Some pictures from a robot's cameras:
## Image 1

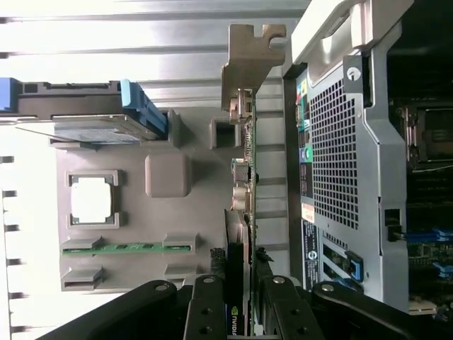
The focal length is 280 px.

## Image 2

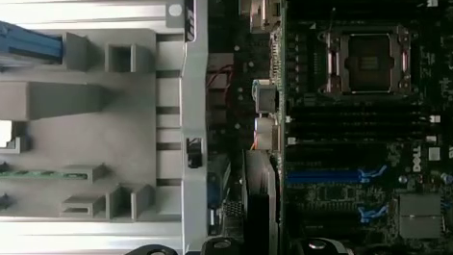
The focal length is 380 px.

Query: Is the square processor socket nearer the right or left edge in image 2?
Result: right
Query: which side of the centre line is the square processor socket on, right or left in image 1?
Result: left
